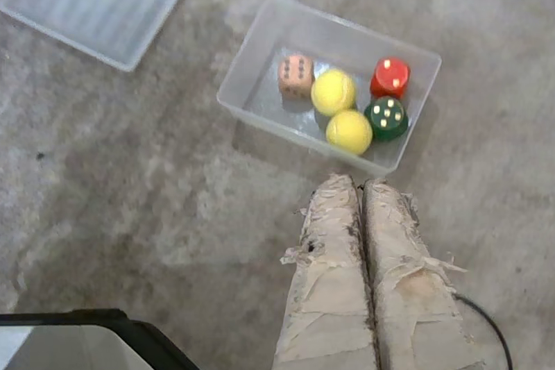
Question: To drag the green die at 384,112 toward the middle of the image, which side of it do you hold, right or left?
Answer: left

Question: Within the frame, could more equal-width items be lined up side by side to the right of the green die at 384,112 than to its left?
Answer: no

